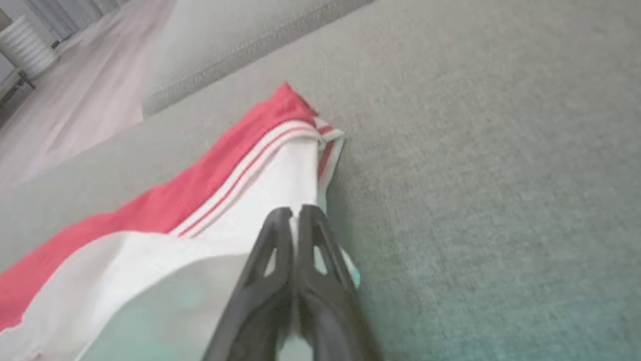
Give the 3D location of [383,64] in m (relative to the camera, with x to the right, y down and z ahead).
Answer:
(0.035, -0.064, 0.242)

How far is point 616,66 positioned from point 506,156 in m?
0.058

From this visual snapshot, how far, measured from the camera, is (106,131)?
1.519 meters

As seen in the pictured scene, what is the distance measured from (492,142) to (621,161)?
41mm

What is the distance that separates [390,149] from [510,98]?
51mm

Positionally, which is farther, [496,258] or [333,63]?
[333,63]

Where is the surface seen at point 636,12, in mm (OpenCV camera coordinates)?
(133, -71, 187)

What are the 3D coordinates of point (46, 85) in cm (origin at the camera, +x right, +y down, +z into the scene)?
(-172.5, -60.2, 258.8)

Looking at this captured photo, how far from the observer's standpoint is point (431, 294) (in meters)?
0.136

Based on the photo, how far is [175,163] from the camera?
0.259 meters

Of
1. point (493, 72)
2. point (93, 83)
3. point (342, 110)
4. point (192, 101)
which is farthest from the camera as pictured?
point (93, 83)

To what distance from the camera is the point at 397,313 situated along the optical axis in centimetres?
13.5

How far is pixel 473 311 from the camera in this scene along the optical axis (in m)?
0.127

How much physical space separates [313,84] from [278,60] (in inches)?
2.86

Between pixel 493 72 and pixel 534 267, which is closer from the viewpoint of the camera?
pixel 534 267

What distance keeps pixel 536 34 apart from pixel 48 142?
200.8cm

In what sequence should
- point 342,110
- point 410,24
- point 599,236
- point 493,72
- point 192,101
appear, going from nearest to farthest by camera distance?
point 599,236 < point 493,72 < point 342,110 < point 410,24 < point 192,101

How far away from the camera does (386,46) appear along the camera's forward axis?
25.6 centimetres

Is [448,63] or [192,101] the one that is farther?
[192,101]

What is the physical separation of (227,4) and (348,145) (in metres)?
0.438

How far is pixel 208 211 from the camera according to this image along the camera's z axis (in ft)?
0.540

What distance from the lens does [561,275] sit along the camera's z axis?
12.5 centimetres

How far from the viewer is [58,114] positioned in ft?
6.574
